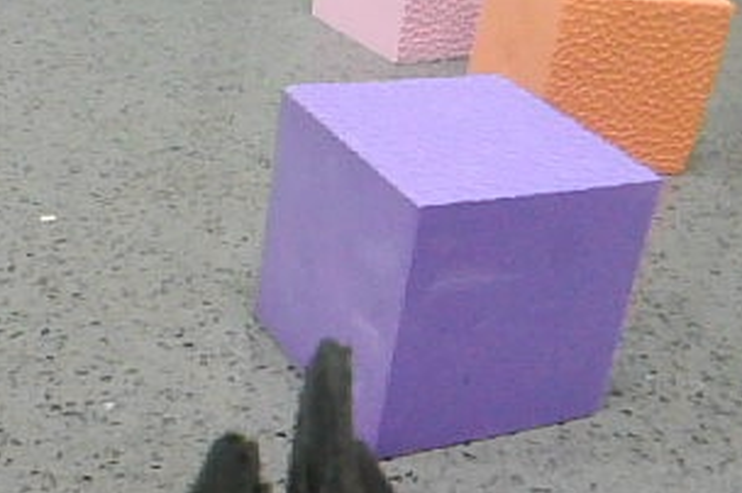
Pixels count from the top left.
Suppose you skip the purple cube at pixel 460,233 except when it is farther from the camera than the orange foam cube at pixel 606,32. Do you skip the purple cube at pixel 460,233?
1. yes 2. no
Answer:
1.
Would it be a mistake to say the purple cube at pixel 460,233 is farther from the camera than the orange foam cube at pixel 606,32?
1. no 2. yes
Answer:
2.
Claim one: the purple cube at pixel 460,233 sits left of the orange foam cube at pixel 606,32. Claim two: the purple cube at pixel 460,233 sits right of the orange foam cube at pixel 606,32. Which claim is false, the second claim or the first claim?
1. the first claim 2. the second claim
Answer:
2.
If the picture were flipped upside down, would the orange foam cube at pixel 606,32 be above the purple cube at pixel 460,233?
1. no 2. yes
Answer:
1.
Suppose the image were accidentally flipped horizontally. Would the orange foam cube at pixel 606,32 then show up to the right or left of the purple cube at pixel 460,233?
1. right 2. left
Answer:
2.
